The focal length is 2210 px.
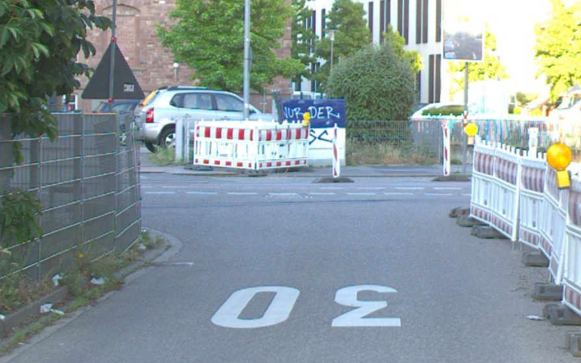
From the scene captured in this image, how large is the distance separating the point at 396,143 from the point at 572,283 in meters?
36.1

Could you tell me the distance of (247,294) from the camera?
18.9 metres

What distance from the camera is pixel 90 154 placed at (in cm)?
1994

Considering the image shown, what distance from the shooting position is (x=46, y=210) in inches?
646

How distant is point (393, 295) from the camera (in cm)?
1873

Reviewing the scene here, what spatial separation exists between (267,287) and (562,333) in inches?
174

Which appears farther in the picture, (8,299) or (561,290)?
(561,290)

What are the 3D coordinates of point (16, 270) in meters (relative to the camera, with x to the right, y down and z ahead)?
(-1.95, 0.63, 15.88)

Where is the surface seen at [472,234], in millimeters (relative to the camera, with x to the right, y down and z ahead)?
(2263, 659, 27494)

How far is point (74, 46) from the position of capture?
56.1ft

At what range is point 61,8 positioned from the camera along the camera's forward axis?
1719 cm

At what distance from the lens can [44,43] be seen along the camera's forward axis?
51.5 feet

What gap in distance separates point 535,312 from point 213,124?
39403 mm

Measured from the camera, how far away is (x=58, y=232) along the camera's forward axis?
16.4 meters

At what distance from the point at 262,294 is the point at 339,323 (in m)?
2.80

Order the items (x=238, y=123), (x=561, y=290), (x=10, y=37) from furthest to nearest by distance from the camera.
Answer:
1. (x=238, y=123)
2. (x=561, y=290)
3. (x=10, y=37)

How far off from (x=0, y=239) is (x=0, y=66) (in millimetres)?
1285

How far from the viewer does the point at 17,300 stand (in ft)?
53.1

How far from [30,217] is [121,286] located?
3.65 meters

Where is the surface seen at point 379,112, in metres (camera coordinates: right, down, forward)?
(2.26, -1.75, 55.88)

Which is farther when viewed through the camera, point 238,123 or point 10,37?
point 238,123

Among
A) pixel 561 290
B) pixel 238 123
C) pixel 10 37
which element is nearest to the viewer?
pixel 10 37
